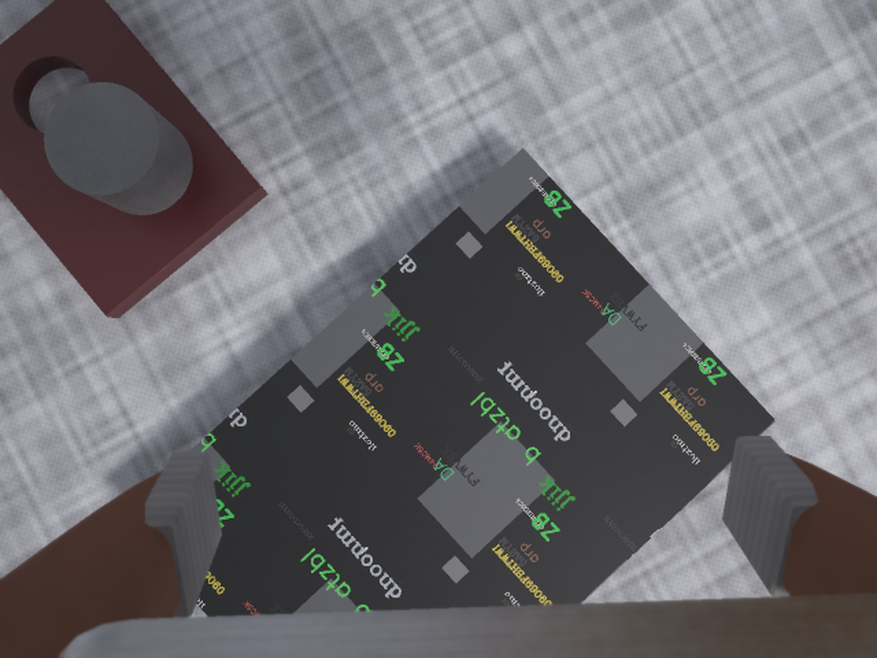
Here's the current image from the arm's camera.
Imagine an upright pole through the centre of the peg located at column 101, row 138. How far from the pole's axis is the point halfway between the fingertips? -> 13.7 cm.
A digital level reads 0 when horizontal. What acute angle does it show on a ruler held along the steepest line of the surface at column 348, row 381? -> 0°.
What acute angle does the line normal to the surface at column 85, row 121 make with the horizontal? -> 90°.
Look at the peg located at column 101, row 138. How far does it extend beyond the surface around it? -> 3.0 cm.
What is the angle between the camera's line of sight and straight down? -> 2°.
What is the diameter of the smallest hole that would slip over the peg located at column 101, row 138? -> 3.4 cm.
